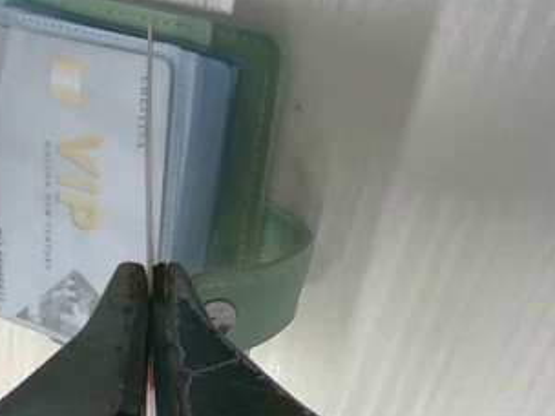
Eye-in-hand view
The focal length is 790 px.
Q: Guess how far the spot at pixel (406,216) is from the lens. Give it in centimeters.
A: About 17.8cm.
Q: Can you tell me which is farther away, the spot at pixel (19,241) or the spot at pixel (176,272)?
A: the spot at pixel (19,241)
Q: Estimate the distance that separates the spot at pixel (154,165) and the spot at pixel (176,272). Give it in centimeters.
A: roughly 5.8cm
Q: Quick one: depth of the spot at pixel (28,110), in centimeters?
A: Approximately 19.2cm.
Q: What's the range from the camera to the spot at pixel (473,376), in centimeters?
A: Its depth is about 18.6cm.
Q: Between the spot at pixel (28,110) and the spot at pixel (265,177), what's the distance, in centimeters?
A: It comes to 6.3cm.
